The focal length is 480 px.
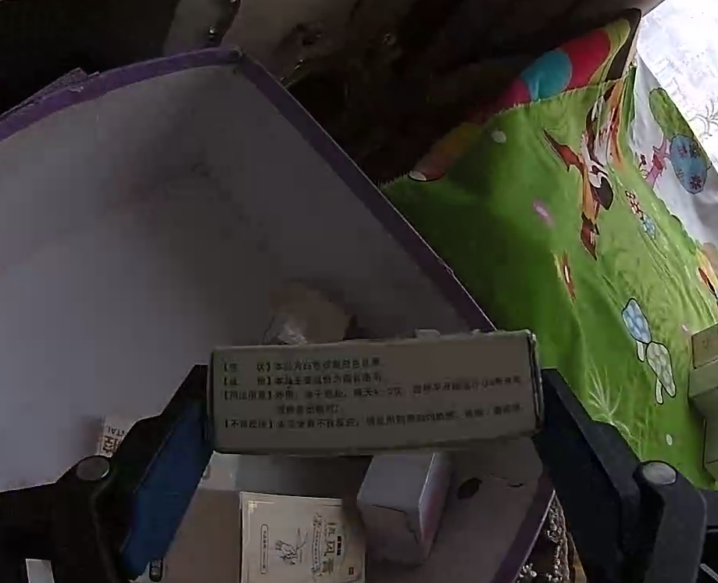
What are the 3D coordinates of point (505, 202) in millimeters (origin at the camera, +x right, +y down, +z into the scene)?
(86, -51, 271)

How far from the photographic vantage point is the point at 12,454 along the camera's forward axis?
20.0 centimetres

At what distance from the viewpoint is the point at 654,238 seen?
18.51 inches

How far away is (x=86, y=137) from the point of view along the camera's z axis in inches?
8.37

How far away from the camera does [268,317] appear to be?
31.6 cm

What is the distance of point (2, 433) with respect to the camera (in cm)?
20.1

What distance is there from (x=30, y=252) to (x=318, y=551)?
23.4cm

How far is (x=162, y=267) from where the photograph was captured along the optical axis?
0.290 metres

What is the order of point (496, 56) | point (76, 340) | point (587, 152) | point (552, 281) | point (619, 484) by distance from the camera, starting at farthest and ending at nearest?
point (496, 56)
point (587, 152)
point (552, 281)
point (76, 340)
point (619, 484)

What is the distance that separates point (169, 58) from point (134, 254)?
12.6 cm

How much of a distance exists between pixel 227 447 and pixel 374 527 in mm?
190

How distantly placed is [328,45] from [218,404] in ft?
1.603

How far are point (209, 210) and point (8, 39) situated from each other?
186mm

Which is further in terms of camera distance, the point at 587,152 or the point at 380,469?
the point at 587,152

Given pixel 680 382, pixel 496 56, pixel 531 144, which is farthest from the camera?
pixel 496 56

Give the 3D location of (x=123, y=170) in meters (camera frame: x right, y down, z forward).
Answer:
(-0.144, -0.070, 0.263)

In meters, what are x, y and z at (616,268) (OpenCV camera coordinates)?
(0.225, -0.016, 0.380)

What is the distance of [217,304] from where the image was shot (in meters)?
0.301

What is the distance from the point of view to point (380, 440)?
0.314 feet

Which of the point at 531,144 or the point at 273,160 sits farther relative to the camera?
the point at 531,144

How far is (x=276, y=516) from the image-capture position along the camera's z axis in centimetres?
19.9

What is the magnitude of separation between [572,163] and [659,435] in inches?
9.37

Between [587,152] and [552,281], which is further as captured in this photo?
[587,152]
